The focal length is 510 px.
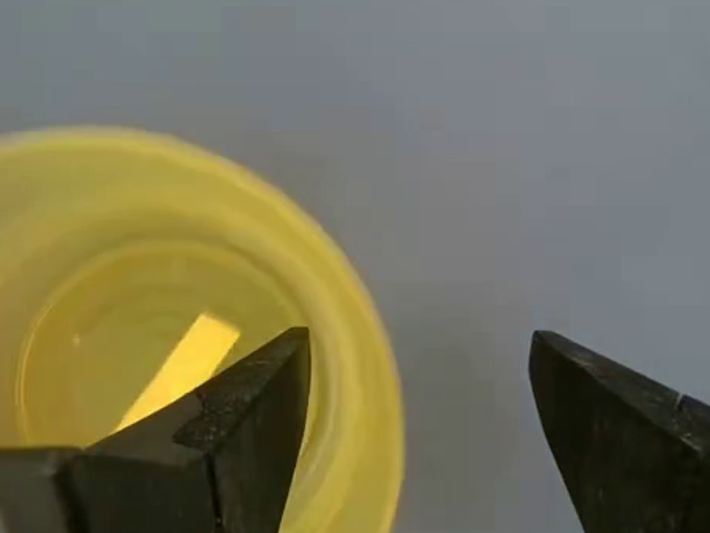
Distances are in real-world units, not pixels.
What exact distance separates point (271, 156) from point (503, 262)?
0.077 metres

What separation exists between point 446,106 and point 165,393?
120 millimetres

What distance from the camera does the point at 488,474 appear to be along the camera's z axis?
0.148m

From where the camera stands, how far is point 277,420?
0.081 metres

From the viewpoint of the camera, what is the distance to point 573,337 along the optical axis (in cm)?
15.2

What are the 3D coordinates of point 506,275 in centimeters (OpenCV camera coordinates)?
(4.6, 0.3, 15.2)

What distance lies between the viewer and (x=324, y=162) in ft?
0.497

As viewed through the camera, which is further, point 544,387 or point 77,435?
point 77,435

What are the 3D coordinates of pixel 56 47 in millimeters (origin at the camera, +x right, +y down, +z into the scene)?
(-88, -65, 150)

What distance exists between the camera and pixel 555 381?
0.294 feet

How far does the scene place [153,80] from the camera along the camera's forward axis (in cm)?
15.1

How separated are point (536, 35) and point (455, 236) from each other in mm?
70

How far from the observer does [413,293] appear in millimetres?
150

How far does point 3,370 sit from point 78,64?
0.090m

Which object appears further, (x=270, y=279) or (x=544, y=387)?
(x=270, y=279)

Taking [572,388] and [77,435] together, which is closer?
[572,388]

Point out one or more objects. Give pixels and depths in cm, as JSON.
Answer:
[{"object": "yellow bowl", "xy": [106, 324], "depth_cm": 14.6}]

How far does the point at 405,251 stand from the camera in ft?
0.495
